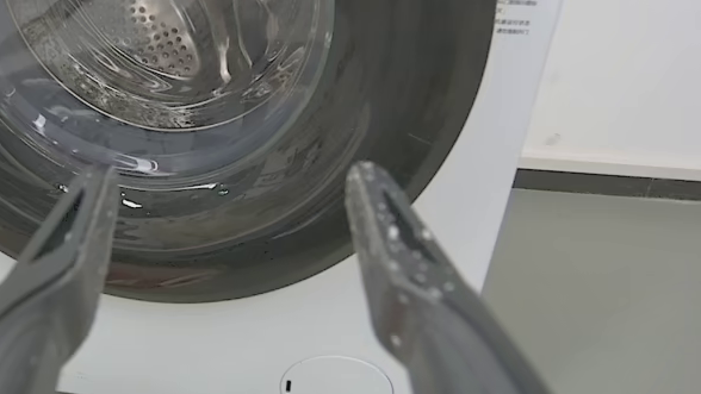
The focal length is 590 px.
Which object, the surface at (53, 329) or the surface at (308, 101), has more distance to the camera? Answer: The surface at (308, 101).
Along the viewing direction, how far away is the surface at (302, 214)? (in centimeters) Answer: Around 46.0 cm.
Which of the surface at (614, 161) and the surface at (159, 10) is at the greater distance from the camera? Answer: The surface at (614, 161).
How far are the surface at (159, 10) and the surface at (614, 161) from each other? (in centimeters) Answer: Around 96.5 cm.
